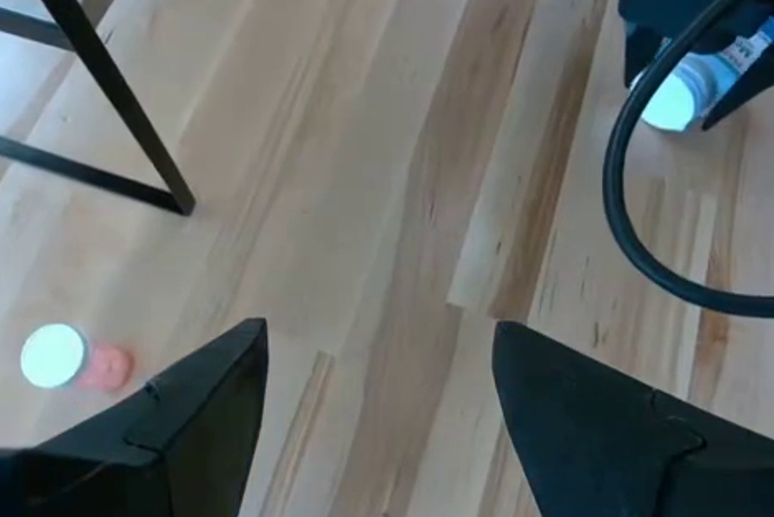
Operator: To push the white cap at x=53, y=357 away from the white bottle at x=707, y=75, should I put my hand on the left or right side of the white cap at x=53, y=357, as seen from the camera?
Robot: Right.
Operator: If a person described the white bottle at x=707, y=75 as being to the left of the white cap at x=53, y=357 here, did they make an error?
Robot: Yes.
